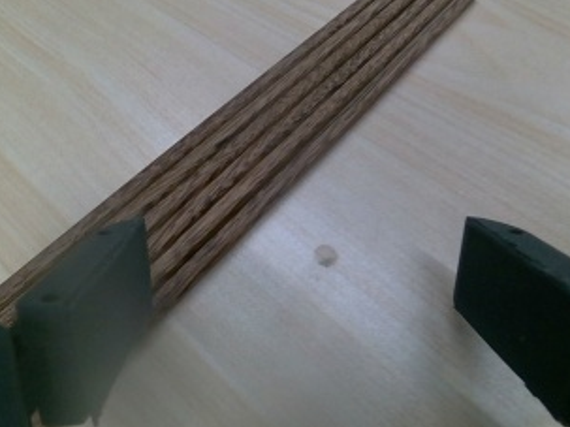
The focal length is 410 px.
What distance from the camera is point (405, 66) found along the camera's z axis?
0.143m

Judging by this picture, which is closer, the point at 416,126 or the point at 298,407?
the point at 298,407

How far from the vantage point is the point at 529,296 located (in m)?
0.071

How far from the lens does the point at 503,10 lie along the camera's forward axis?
0.151m

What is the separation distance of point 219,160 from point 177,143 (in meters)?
0.016

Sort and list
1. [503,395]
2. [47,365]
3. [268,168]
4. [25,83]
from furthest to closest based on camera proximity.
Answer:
[25,83], [268,168], [503,395], [47,365]

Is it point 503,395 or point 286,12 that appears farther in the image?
point 286,12

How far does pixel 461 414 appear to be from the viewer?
98mm

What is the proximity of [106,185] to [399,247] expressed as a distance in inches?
3.64

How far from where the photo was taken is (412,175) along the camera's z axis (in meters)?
0.125

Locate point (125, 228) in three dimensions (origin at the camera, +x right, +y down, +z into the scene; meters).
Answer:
(-0.033, 0.003, 0.082)

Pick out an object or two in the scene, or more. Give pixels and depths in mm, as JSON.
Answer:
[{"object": "chopsticks", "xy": [273, 149], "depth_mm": 126}]

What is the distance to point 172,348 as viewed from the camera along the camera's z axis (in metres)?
0.107

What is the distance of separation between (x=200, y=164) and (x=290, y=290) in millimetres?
48

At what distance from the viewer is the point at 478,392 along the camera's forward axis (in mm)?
100

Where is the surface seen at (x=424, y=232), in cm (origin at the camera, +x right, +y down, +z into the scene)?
(3.9, 0.5, 11.8)

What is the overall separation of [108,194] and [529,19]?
158 millimetres

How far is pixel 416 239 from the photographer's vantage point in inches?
4.59
